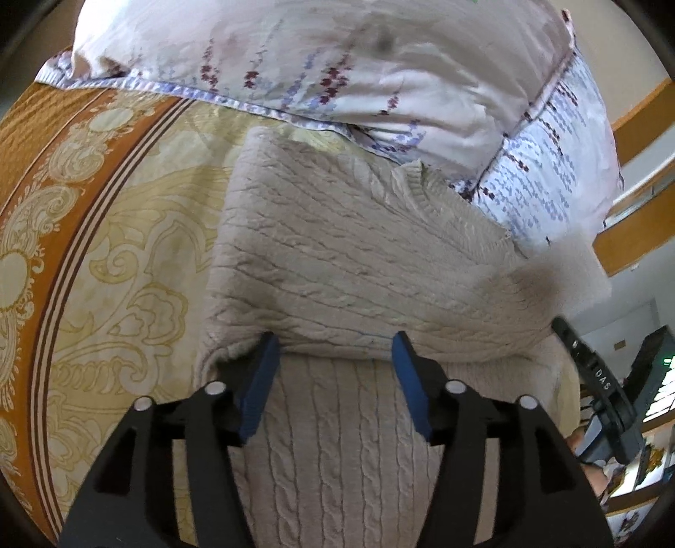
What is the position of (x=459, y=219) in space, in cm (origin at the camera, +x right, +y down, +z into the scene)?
(14.7, -6.7, 27.9)

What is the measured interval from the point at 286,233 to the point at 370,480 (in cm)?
14.8

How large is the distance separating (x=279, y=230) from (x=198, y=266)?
49mm

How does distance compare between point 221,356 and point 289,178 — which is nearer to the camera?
point 221,356

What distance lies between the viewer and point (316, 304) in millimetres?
132

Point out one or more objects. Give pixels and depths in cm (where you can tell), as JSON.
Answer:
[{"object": "floral pillow", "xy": [338, 63], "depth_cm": 15.3}, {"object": "sweater", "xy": [346, 253], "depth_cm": 15.7}, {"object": "bedspread", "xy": [97, 236]}]

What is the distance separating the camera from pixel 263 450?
9.7 cm

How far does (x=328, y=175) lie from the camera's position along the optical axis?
17.6 centimetres

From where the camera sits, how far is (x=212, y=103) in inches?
6.99

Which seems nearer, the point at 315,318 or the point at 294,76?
the point at 315,318

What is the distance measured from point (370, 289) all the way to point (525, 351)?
0.247 meters

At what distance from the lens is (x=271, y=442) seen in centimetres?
10.1

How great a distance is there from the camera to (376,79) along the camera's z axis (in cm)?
17.1

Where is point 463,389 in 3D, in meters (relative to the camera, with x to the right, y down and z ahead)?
(0.044, 0.039, 0.076)

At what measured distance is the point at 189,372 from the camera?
0.101m

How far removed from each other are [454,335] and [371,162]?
16.8cm

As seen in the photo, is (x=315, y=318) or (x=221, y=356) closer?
(x=221, y=356)

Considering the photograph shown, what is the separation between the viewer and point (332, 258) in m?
0.149
